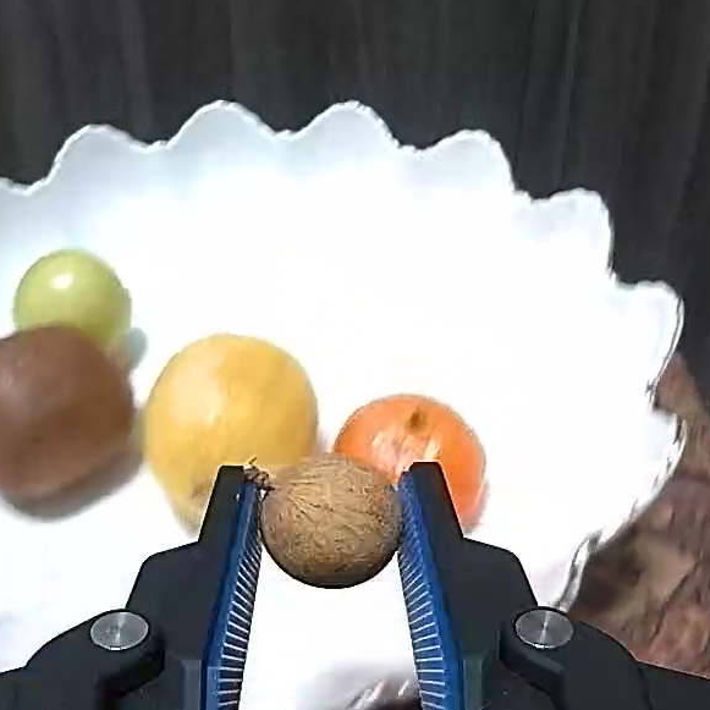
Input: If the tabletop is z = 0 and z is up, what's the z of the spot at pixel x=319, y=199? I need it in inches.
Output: 1.2 inches
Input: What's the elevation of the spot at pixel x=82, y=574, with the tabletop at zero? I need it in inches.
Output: 0.0 inches
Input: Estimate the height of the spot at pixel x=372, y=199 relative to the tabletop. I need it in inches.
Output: 1.4 inches
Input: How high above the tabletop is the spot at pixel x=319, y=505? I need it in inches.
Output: 4.5 inches
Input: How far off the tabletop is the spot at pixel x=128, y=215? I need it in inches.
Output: 1.2 inches
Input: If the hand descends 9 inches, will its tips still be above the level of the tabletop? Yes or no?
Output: No
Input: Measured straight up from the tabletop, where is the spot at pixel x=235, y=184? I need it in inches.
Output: 1.4 inches
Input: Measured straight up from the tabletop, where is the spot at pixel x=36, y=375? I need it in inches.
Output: 1.9 inches
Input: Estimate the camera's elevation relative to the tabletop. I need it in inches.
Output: 8.0 inches
